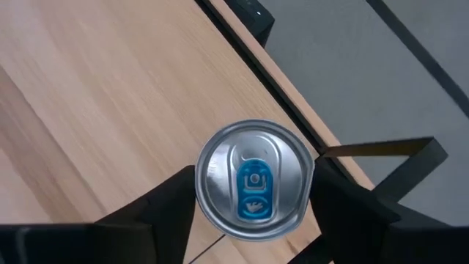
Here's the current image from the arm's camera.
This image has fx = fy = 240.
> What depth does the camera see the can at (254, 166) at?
0.100 m
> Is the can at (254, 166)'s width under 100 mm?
Yes
